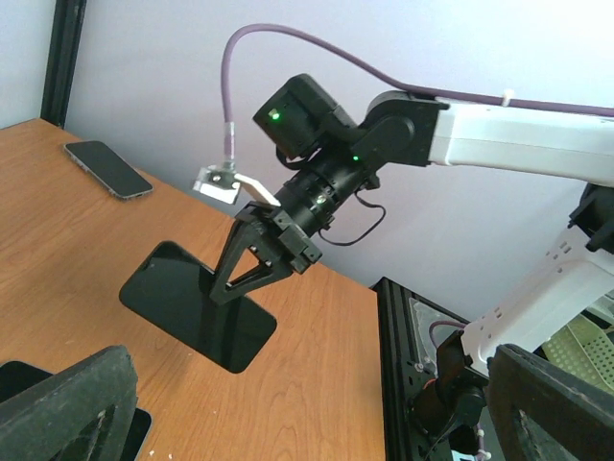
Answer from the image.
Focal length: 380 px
[request] Along the hand's own axes, what displacement gets it to the black phone located at (17,375)? Roughly is fine.
[reply] Left: 266 millimeters; down: 191 millimeters; forward: 180 millimeters
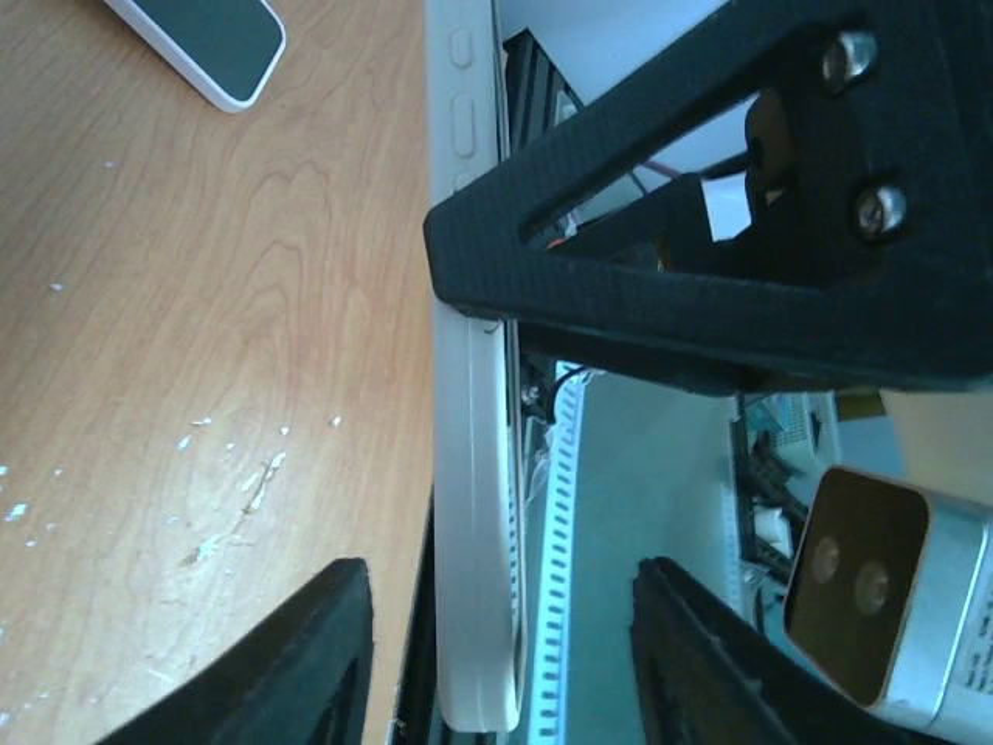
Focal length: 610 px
[request] Along the hand's own axes, what displacement gets it to the phone located at (225,45)? Roughly is fine.
[reply] Left: 143 millimeters; up: 96 millimeters; forward: 281 millimeters
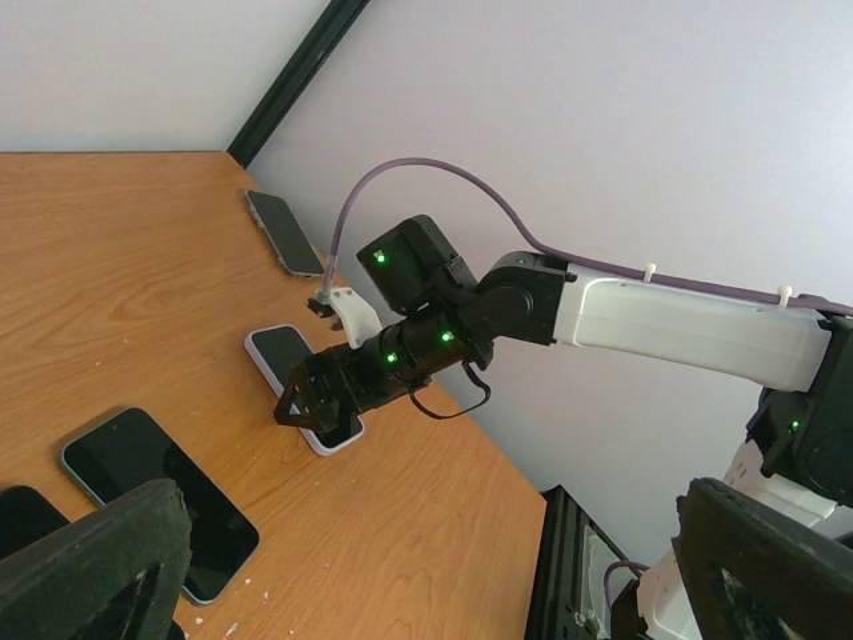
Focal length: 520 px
[request] Along the hand's own axes, what displacement gets it to the dark phone located at (28,516)? Roughly is fine.
[reply] Left: 240 millimeters; down: 164 millimeters; forward: 158 millimeters
